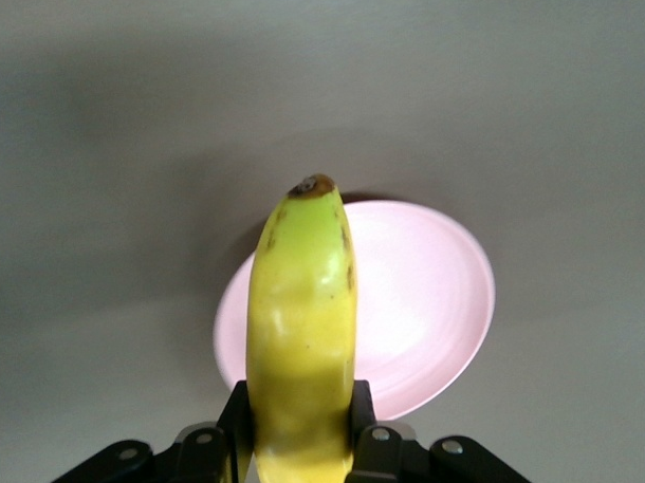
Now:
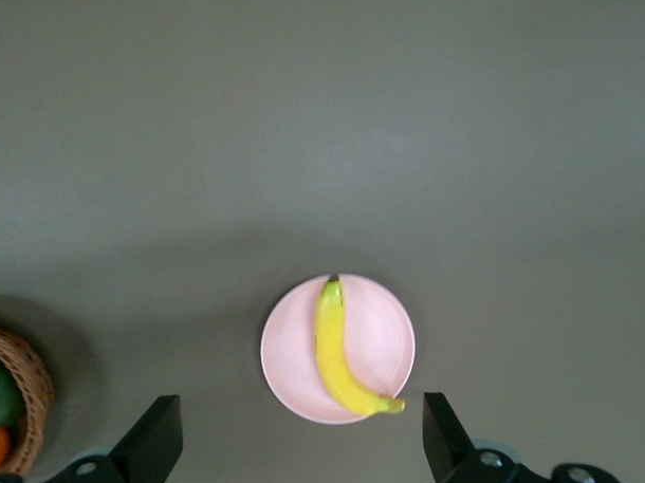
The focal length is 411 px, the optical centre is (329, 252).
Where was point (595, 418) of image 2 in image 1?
out of view
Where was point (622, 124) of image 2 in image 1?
out of view
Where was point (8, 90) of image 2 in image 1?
out of view
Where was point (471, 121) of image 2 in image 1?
out of view
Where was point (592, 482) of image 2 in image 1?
on the gripper
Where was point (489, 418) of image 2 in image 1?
[566, 378]
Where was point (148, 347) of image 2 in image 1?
out of view
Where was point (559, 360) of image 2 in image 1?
out of view
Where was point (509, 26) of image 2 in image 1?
out of view
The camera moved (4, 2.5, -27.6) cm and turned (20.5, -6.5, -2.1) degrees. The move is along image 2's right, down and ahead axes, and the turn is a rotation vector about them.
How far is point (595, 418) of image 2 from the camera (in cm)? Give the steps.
In image 1: out of view, so can't triangulate
Estimated depth ≈ 58.8 cm
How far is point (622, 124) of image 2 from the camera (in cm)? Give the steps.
In image 1: out of view, so can't triangulate
Estimated depth ≈ 53.5 cm
